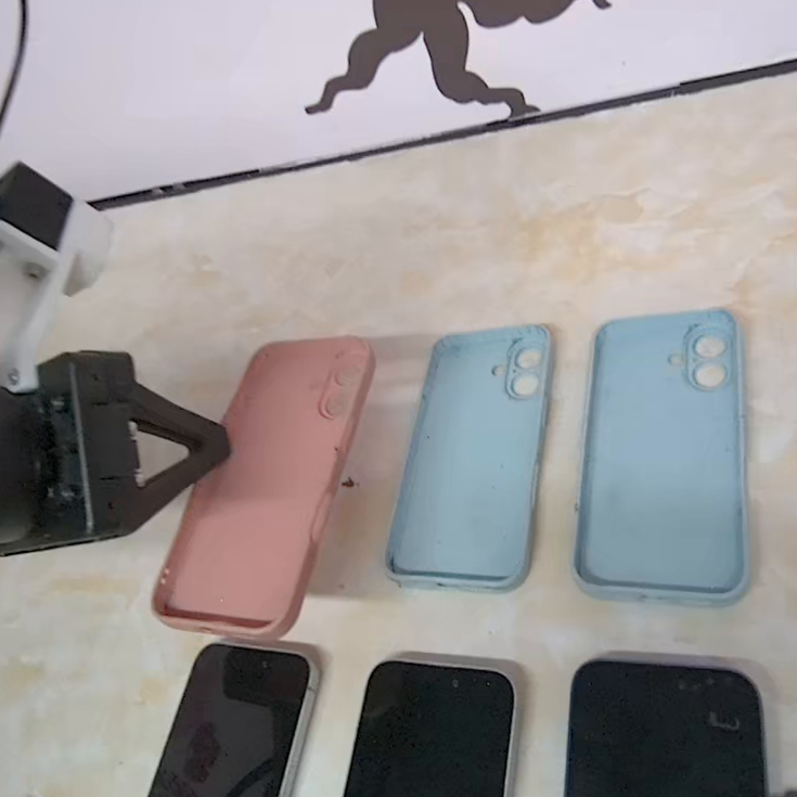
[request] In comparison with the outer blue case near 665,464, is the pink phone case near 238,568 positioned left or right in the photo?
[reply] Left
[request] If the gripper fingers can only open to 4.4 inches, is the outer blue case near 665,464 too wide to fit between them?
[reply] No
